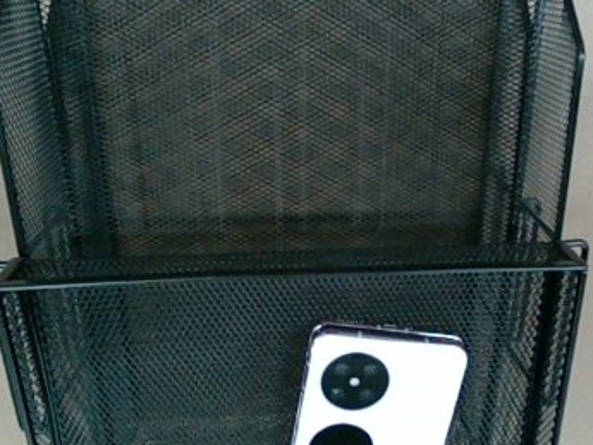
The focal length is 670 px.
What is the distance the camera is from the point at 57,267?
0.935 feet

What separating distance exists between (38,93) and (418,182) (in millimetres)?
225

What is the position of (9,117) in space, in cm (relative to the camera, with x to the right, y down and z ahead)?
(-11.8, -4.3, 28.3)

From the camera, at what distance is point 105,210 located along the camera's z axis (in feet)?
1.364

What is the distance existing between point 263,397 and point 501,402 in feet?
0.551

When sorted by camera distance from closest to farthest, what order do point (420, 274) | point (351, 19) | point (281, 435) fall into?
point (420, 274)
point (351, 19)
point (281, 435)

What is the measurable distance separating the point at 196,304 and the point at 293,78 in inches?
6.30

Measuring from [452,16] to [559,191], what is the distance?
0.140 m

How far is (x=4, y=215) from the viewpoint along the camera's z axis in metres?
0.423

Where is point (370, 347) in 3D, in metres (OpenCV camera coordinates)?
(0.034, 0.058, 0.305)

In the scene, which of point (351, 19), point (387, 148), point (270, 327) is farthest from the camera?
point (270, 327)

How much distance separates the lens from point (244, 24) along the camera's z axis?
38.4 centimetres

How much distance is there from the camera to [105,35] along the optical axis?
1.260 ft

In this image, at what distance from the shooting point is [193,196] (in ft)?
1.378

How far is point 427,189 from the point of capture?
1.383 ft

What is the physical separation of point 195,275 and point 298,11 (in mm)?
184

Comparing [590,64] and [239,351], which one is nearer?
[590,64]

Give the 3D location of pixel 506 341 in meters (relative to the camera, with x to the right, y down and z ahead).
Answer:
(0.122, 0.069, 0.376)

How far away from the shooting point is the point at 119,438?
0.434m

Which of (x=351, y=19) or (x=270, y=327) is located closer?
(x=351, y=19)

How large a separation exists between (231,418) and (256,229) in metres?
0.145

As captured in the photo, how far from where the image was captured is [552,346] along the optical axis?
306mm

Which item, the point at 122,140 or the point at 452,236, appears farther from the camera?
the point at 452,236
